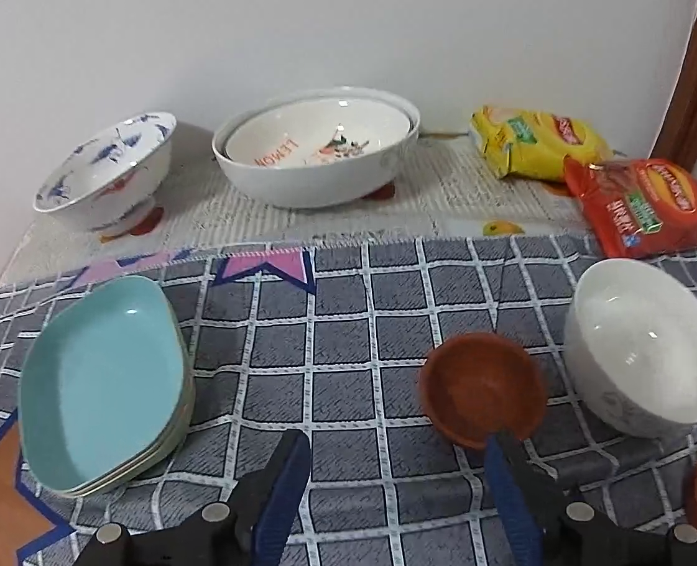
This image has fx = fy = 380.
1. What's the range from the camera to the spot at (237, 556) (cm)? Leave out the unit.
6.1
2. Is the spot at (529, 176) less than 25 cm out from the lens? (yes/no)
No
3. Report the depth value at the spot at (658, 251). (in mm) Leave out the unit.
265
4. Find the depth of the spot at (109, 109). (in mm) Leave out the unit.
387
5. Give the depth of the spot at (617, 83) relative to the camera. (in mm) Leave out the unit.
392
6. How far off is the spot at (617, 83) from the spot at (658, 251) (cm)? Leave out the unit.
30.8
